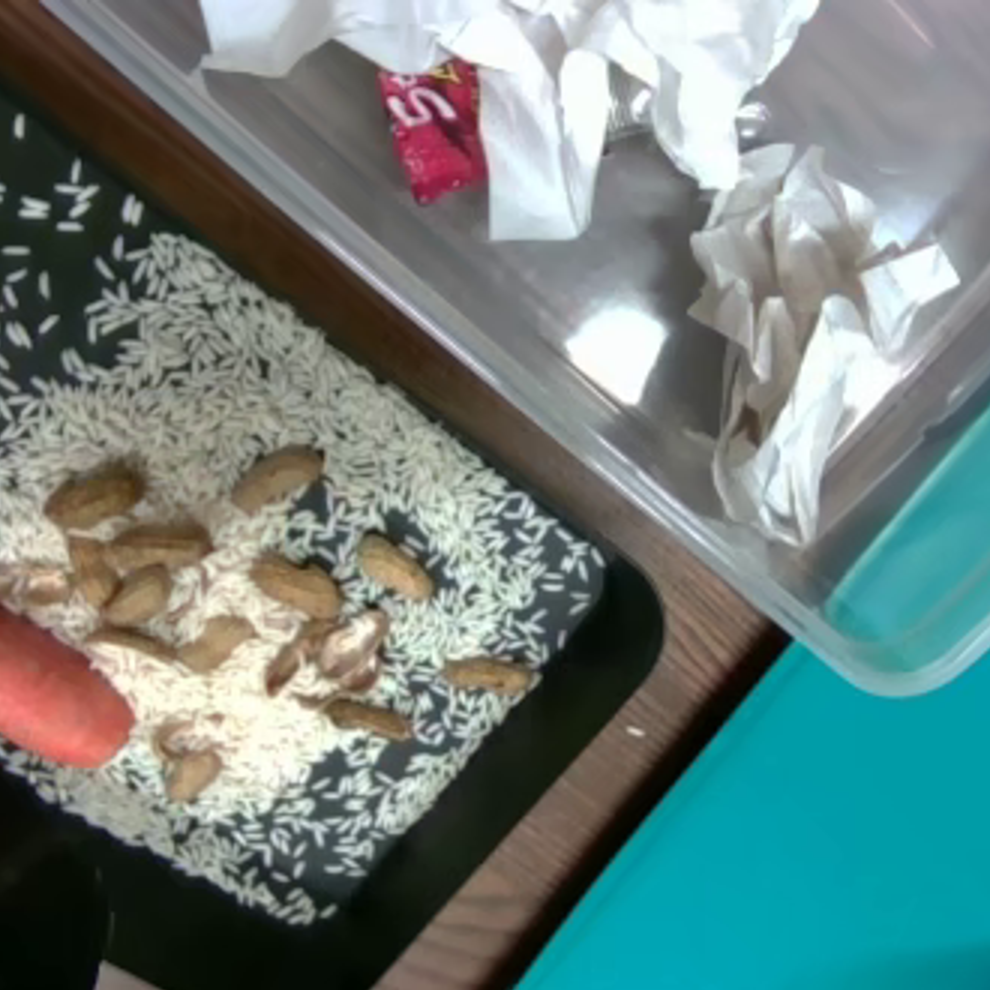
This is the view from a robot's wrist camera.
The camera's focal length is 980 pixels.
- Say how far the tool tip is from the red wrapper. Round it.
- Roughly 19 cm
- Say how far the tool tip is from the carrot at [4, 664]. Round it.
- Roughly 23 cm
